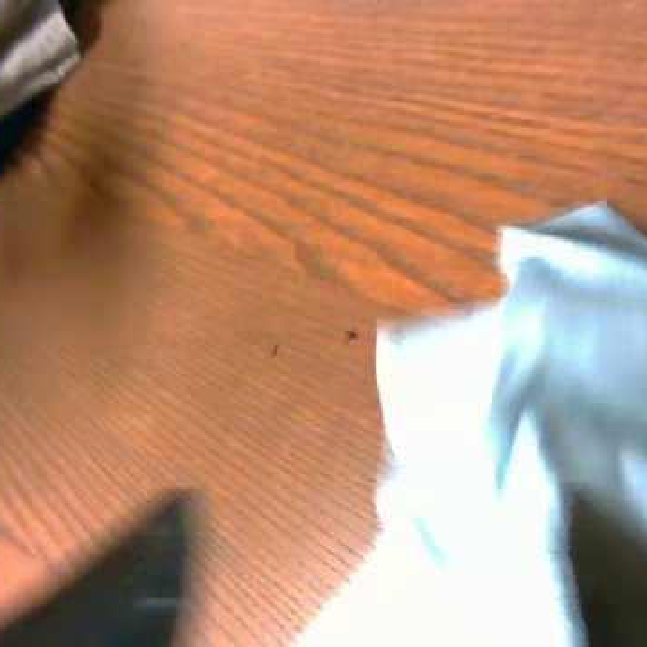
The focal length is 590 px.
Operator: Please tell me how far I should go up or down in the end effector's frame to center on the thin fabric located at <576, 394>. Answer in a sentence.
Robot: Go 2.8 centimeters down.
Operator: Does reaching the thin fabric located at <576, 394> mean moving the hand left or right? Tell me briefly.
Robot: Right for the thin fabric located at <576, 394>.
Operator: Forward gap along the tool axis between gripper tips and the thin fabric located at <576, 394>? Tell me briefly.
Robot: Roughly 8.9 centimeters ahead of the tips.
